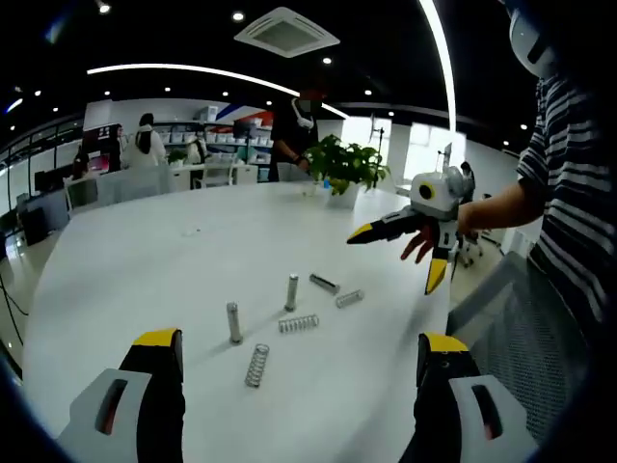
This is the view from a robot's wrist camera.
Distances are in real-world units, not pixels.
Q1. Length of the straight line joining the spot at pixel (156, 345) and the spot at pixel (225, 202)? Round it. Tell me briefly.
A1. The distance is about 81 cm.

Q2. In terms of depth, which comes first from the camera: the spot at pixel (186, 393) or the spot at pixel (261, 136)? Tell me briefly.
A2. The spot at pixel (186, 393) is in front.

Q3. What is the depth value of the spot at pixel (379, 372)? Round it. Tell me briefly.
A3. Maybe 19 cm.

Q4. Camera-to-spot at pixel (299, 354) range? Round it. Tell me briefly.
A4. Somewhere near 21 cm.

Q5. Estimate depth: the spot at pixel (225, 202). Round it. Tell me briefly.
A5. It's roughly 81 cm from the lens.

